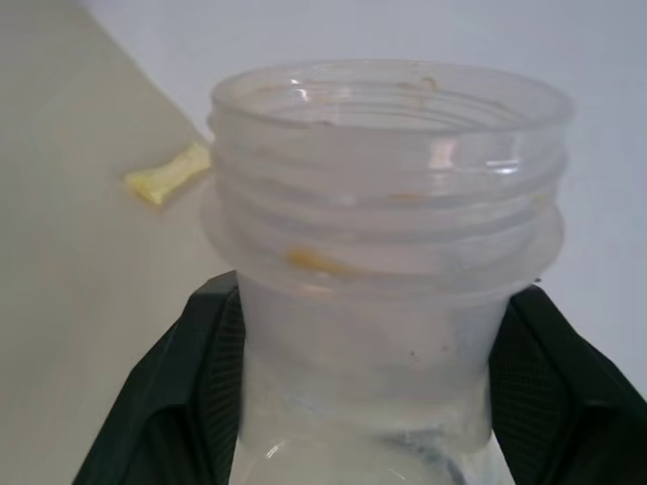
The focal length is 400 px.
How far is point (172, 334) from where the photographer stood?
6.7 cm

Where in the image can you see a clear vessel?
(389, 233)

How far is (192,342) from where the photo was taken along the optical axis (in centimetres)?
6.4

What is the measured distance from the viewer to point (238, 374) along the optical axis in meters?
0.073

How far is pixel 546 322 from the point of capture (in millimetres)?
68

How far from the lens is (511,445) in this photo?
0.072m

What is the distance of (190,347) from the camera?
63mm

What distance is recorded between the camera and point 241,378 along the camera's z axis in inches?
2.95

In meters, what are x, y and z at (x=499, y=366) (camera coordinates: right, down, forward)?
(0.034, 0.023, 0.074)

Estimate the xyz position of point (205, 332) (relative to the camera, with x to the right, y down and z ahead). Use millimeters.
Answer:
(-18, 15, 65)

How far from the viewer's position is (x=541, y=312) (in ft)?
0.228
